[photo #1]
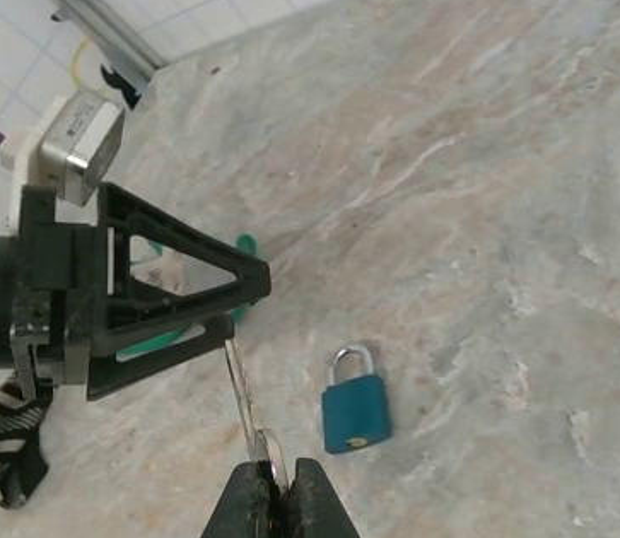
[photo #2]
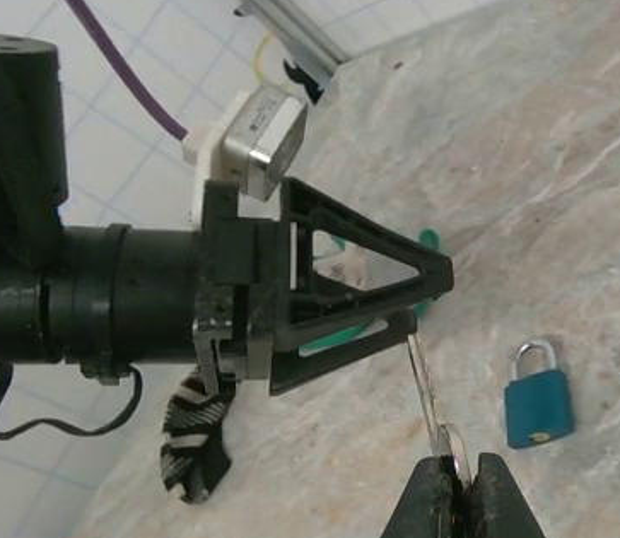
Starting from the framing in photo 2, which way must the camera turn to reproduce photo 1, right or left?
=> right
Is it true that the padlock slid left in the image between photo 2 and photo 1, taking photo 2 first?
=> yes
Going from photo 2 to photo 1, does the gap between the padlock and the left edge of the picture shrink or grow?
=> shrink
